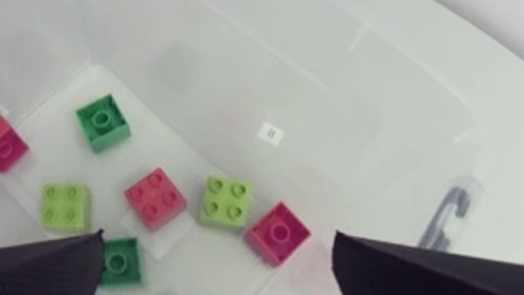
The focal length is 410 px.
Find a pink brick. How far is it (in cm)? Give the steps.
Position in the image: (155, 196)
Opposite edges: (142, 180), (170, 219)
Size in the image = sqrt((170 - 142)**2 + (219 - 180)**2) = 48 px
Physical size ~ 3.3 cm
Distance = focal length * physical size / size in the image = 410 * 3.3 / 48 = 28.2 cm
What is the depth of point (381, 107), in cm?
15.9
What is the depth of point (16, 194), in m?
0.284
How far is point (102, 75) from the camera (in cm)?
33.2
